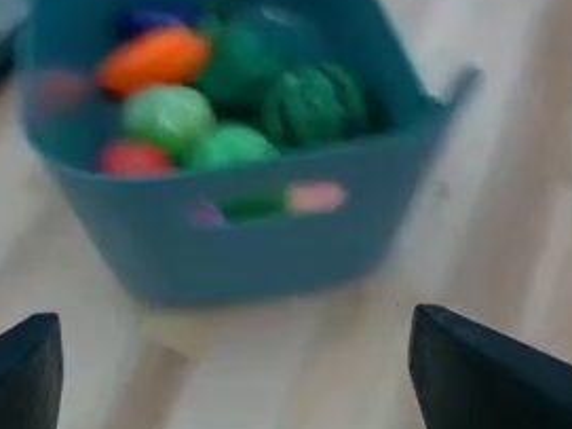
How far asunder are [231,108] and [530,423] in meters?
0.352

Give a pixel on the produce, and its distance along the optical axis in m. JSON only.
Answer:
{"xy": [167, 117], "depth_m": 0.376}

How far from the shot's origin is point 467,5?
1.694ft

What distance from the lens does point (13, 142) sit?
0.425 metres

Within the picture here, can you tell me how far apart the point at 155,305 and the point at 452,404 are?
26.8 centimetres

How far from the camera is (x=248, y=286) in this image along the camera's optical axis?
33.1 cm

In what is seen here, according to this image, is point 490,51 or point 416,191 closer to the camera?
point 416,191

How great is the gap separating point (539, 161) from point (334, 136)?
12.7 centimetres

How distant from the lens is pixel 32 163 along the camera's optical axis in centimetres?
41.3

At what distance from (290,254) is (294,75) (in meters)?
0.116

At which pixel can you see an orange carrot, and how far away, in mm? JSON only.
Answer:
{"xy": [155, 53], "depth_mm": 427}

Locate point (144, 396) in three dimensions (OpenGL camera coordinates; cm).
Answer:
(-6.7, -8.6, -31.7)

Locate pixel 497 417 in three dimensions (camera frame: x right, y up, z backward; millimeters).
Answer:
(25, -24, -87)

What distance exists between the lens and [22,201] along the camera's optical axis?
1.288ft

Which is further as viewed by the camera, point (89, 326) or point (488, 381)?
point (89, 326)

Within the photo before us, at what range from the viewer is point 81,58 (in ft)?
1.411

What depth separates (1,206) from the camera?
15.40 inches

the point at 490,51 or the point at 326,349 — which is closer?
the point at 326,349

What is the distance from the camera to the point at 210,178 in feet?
0.821
